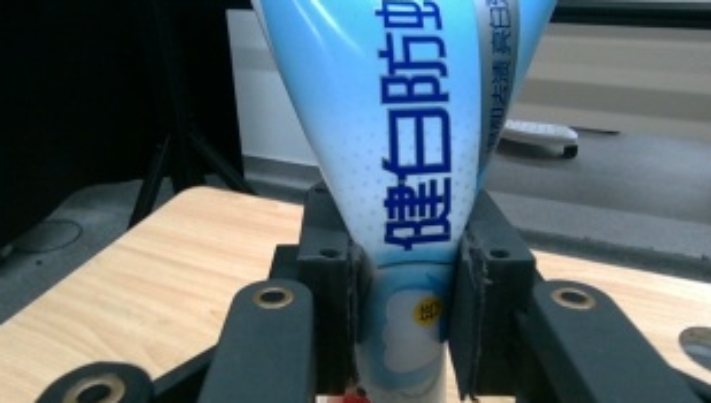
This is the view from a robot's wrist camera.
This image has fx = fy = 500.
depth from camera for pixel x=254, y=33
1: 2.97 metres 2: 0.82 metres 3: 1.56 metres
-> 3
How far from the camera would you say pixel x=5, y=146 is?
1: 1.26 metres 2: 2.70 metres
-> 1
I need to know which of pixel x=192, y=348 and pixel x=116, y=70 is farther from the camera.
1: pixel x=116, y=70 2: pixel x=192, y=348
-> 1
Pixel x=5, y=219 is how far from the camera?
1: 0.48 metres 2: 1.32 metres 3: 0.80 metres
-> 2
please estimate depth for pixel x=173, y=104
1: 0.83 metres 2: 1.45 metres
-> 2
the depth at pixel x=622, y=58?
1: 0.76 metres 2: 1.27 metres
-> 2
